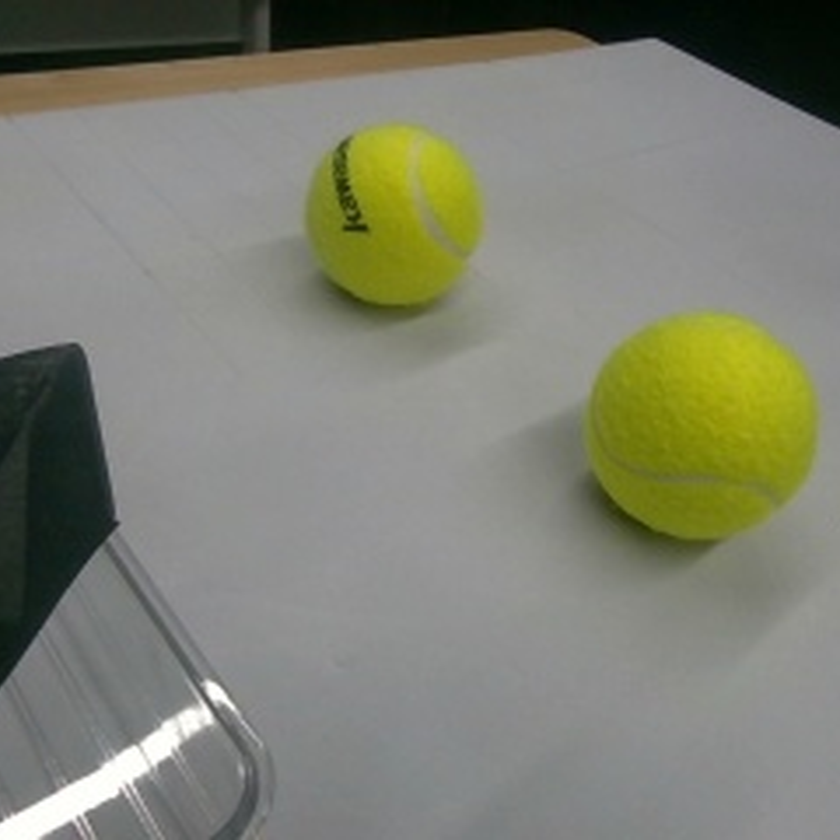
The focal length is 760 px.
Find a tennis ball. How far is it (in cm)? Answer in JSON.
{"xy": [701, 407], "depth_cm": 20.2}
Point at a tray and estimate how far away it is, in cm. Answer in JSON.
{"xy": [117, 750], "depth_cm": 16.5}
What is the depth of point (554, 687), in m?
0.195
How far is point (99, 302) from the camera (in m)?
0.277
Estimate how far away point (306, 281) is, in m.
0.309
